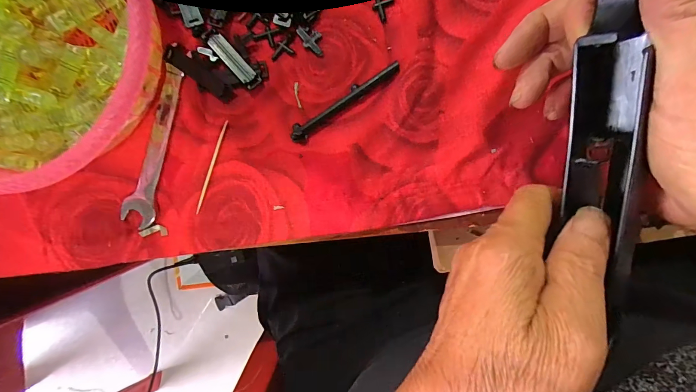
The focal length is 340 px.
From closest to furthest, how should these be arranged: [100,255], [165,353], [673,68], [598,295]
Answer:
[673,68]
[598,295]
[100,255]
[165,353]

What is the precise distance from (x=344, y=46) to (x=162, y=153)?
5.40 inches

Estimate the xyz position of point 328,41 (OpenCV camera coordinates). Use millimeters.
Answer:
(-13, -99, 215)

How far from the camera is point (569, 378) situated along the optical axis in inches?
4.70

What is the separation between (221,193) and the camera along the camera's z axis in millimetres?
218

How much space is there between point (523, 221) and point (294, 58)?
164mm

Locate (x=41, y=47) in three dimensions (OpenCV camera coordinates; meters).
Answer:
(-0.168, -0.081, 0.184)

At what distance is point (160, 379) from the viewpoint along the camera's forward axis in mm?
748

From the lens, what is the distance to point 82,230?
0.223m

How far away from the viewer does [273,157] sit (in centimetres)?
21.7

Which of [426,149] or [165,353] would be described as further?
[165,353]

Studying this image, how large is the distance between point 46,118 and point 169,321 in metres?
0.659

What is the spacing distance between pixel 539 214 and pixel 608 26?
80mm

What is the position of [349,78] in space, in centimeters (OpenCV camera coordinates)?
(0.1, -7.5, 21.5)

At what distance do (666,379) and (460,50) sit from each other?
191 mm

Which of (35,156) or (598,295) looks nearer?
(598,295)

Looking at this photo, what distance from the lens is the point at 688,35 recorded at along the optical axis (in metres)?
0.108

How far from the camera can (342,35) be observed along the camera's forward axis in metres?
0.214

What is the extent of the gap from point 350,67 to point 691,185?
0.173 metres

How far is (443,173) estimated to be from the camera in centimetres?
21.3

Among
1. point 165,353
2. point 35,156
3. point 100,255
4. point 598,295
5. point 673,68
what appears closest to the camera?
point 673,68

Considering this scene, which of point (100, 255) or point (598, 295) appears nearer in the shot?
point (598, 295)

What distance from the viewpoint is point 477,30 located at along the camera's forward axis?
0.682ft
